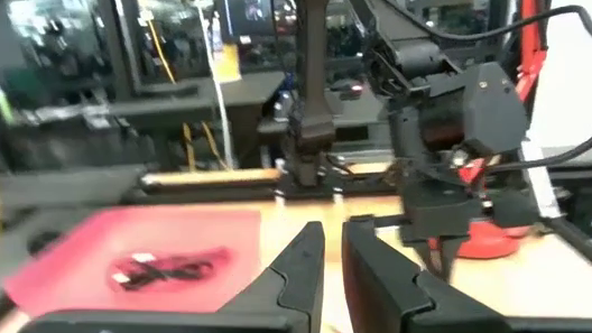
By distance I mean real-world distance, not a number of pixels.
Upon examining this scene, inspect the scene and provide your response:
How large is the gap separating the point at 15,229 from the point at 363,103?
2.58m

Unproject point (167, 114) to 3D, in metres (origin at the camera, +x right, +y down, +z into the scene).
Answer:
(-0.344, -0.138, 0.968)

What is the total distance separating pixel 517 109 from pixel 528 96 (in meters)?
0.30

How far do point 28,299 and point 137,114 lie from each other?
0.68 m

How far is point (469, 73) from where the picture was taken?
330 millimetres

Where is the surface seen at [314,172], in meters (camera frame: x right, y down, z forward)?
(0.033, 0.010, 0.665)

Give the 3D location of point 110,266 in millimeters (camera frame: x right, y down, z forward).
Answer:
(-269, 144, 514)

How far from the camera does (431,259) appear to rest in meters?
0.38

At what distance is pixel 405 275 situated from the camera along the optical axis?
2.77 inches

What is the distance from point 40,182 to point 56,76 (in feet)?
3.24

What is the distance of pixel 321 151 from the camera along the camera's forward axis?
646 mm

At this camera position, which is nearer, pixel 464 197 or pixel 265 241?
pixel 464 197

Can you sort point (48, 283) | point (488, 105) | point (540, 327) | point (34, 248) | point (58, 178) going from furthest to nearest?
point (58, 178), point (34, 248), point (48, 283), point (488, 105), point (540, 327)

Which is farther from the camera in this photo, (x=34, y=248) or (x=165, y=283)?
(x=34, y=248)

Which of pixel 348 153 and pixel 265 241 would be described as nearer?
pixel 265 241

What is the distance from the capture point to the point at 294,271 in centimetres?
7.4

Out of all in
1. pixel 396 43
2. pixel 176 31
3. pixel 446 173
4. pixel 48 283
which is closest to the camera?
pixel 446 173

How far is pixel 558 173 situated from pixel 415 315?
2.486 feet

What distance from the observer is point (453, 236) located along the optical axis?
0.37 m

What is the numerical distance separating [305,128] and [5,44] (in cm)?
369.7

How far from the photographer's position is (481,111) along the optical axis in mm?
315

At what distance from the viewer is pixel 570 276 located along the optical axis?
16.89 inches

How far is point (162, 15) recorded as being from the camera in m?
2.83
